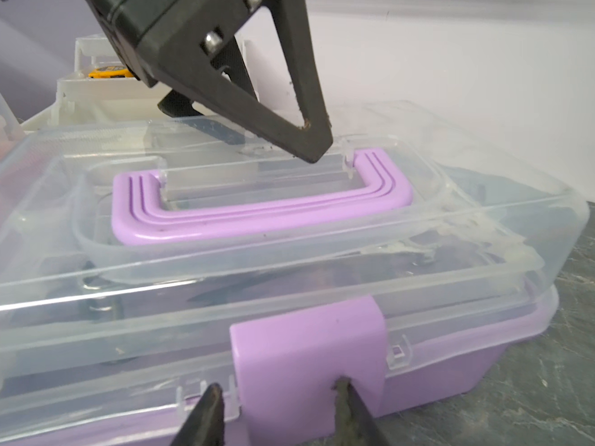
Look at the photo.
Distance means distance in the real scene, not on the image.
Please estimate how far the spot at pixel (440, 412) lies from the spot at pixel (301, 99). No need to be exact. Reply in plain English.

Estimated: 0.18 m.

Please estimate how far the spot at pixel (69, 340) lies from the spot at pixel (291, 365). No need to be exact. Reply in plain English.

Estimated: 0.07 m.

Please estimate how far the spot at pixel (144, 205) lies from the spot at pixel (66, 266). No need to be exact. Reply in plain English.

Estimated: 0.04 m.

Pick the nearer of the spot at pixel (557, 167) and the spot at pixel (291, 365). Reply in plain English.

The spot at pixel (291, 365) is nearer the lens.

